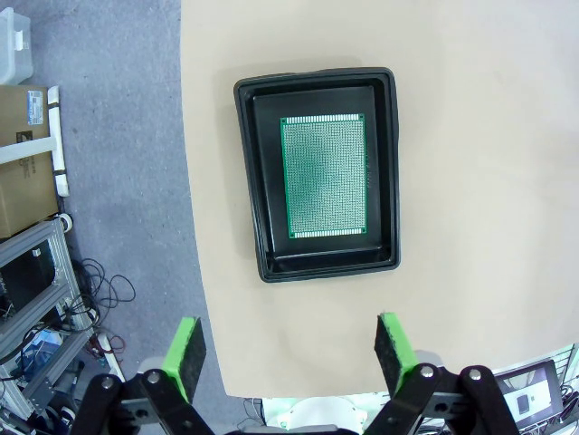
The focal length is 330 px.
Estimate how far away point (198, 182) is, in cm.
31.7
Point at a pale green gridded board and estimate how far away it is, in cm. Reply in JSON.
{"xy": [324, 145], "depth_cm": 30.1}
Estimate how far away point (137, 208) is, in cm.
124.2
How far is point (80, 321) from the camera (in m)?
1.246
